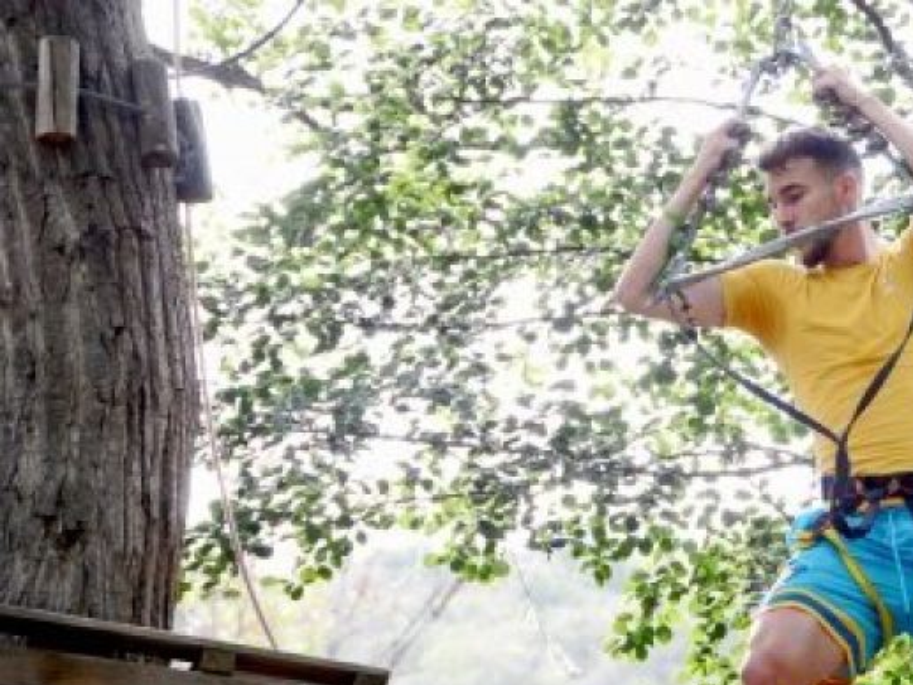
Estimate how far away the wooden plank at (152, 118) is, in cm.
974.7
